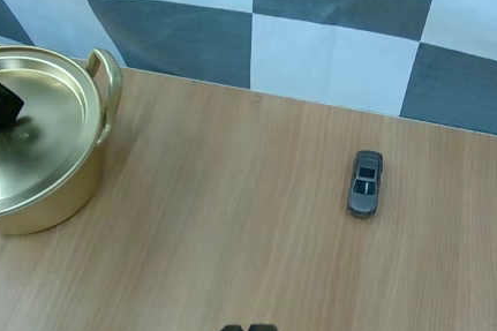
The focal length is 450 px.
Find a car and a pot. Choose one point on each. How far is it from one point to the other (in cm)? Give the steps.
Car: at (364, 181), depth ~ 39.9 cm
Pot: at (14, 194), depth ~ 32.9 cm
Difference across the image ~ 27.0 cm
Depth difference = 39.9 - 32.9 = 7.0 cm
Straight-line distance = sqrt(difference across the image**2 + depth difference**2) = sqrt(27.0**2 + 7.0**2) = 27.9 cm
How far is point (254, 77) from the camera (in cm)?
46.0
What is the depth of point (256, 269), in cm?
38.1
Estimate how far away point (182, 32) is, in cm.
43.8
